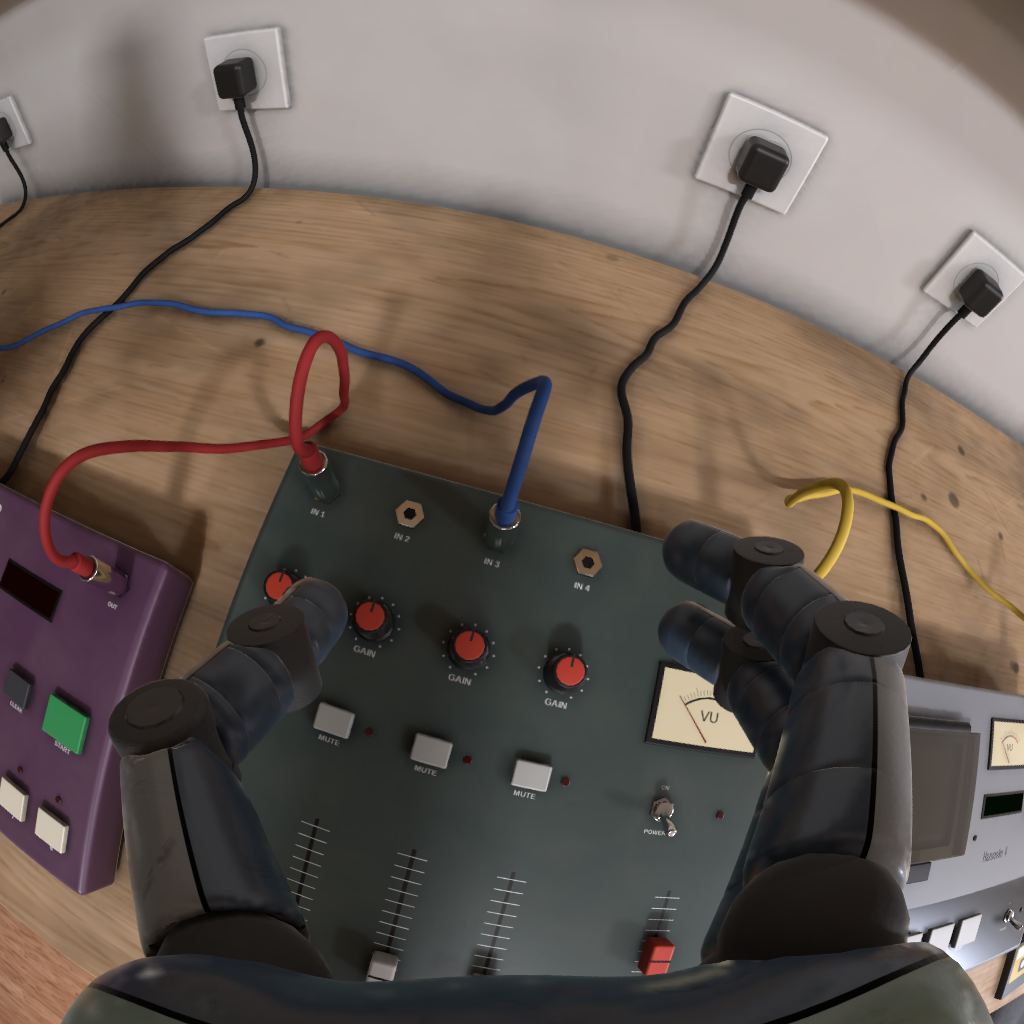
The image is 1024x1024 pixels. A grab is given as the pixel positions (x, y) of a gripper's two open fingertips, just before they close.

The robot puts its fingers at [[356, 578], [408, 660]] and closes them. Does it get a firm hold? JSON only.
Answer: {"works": true}

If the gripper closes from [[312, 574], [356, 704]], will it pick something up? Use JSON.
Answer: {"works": false, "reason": "misses"}

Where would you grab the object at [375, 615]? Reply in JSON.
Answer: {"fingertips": [[341, 654], [408, 593]]}

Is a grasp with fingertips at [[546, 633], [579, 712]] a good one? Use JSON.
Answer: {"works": true}

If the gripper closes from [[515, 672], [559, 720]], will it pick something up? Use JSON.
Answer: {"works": false, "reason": "slips"}

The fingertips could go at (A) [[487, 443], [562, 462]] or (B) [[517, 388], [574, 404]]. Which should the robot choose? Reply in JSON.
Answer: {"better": "A", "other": "blocked"}

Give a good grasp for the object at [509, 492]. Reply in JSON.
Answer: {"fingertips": [[489, 447], [556, 468]]}

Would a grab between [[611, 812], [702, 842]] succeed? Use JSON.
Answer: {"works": true}

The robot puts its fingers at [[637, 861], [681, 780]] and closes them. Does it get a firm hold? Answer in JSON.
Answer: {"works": true}

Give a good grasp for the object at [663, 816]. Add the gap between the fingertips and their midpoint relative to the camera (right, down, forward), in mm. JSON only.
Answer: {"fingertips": [[638, 808], [689, 823]], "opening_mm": 28, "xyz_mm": [68, 137, 195]}

